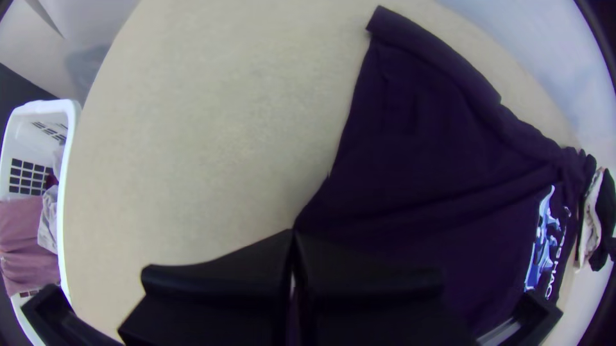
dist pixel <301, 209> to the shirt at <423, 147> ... 10.0 cm.
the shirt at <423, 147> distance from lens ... 14.2 cm.
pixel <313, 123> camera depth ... 14.8 cm.
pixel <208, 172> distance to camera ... 14.1 cm.
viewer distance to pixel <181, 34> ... 15.3 cm.
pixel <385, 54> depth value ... 15.2 cm.
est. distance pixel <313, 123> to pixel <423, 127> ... 8.5 cm.
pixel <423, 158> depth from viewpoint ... 14.0 cm.
